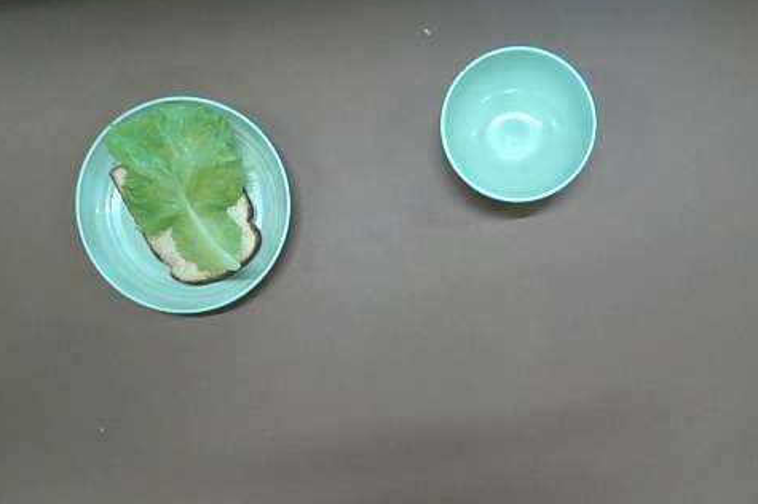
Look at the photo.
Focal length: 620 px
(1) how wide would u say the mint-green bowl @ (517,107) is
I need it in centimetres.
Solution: ~13.4 centimeters.
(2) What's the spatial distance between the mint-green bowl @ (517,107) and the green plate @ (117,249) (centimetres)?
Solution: ~39.9 centimeters.
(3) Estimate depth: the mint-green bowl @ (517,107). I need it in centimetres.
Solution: ~57.2 centimeters.
